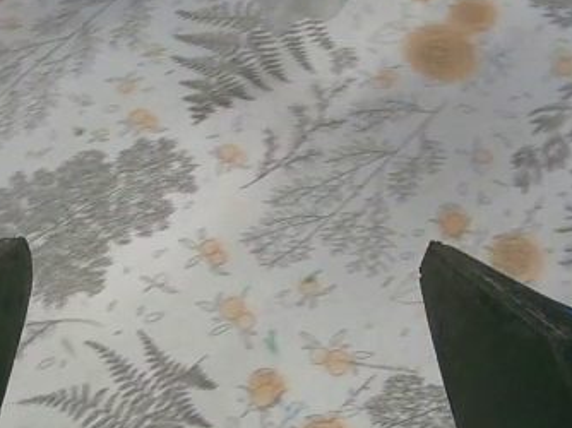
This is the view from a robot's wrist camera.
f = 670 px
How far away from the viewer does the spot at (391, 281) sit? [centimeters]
about 36.9 centimeters
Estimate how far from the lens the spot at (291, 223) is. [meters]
about 0.379 meters
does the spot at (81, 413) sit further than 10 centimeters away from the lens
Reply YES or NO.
YES
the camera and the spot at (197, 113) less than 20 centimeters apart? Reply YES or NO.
NO
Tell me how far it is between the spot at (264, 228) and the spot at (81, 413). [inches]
about 5.3 inches
